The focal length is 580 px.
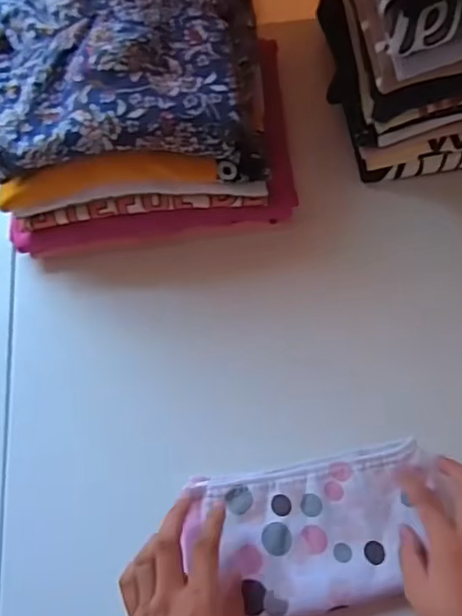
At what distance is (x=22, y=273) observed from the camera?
0.625m

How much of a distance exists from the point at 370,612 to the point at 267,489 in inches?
5.07

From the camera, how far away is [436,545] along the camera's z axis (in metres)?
0.408

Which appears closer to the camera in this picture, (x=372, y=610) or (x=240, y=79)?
(x=372, y=610)

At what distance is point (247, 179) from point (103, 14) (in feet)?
0.604

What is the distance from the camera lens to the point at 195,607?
1.300 ft

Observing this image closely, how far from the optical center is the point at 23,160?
507 millimetres

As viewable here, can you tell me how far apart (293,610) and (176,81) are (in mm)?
451

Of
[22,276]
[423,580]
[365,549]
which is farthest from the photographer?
[22,276]

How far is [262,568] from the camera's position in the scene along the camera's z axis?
46.8 centimetres

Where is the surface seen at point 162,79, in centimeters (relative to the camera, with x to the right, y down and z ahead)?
(-5.6, -19.2, 50.4)

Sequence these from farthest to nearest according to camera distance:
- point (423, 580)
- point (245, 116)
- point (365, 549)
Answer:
point (245, 116) → point (365, 549) → point (423, 580)

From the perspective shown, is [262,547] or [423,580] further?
[262,547]

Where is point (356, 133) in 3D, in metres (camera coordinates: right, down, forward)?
(0.128, -0.176, 0.583)

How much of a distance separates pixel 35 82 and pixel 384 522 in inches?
18.85

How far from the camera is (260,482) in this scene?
0.496 m

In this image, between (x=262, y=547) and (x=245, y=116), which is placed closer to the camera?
(x=262, y=547)

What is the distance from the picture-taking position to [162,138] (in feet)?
1.629

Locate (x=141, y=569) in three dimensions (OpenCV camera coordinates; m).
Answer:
(-0.066, 0.195, 0.424)

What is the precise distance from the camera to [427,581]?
41.1cm

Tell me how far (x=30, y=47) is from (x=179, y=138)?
0.177m

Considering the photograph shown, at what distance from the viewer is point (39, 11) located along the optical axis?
0.564 m

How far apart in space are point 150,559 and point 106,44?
41.4cm
